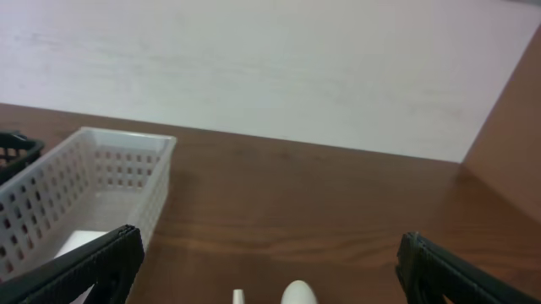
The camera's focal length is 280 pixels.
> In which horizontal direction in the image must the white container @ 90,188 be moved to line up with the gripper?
Right.
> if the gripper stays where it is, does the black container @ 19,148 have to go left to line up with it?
No.
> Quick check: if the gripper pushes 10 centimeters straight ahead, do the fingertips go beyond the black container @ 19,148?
No.
